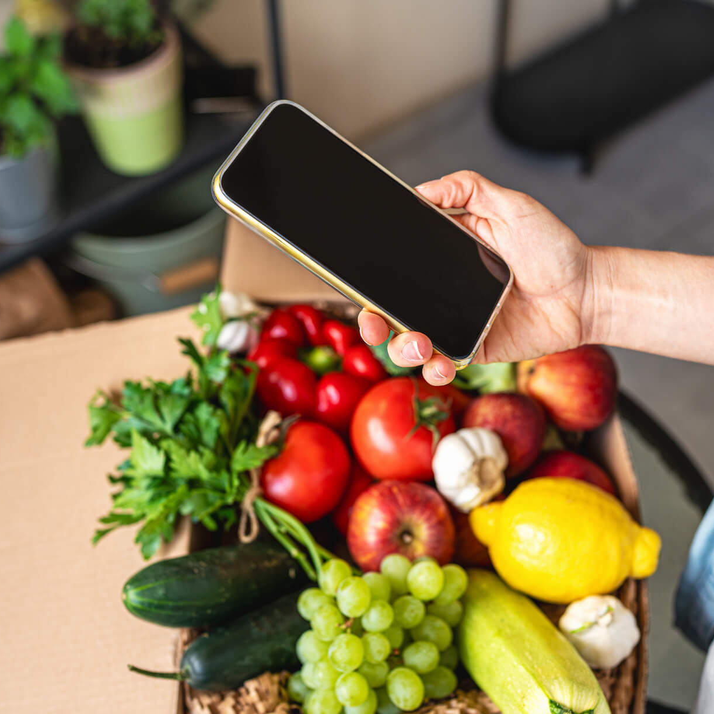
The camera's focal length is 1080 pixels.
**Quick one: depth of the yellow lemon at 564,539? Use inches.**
About 21.8 inches.

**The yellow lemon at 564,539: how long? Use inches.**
About 3.9 inches.

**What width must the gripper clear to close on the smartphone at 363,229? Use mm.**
About 63 millimeters.

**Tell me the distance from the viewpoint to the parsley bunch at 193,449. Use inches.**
About 23.2 inches.

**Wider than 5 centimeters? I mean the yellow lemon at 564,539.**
Yes.

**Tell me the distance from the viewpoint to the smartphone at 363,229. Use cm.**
About 54.5 centimeters.

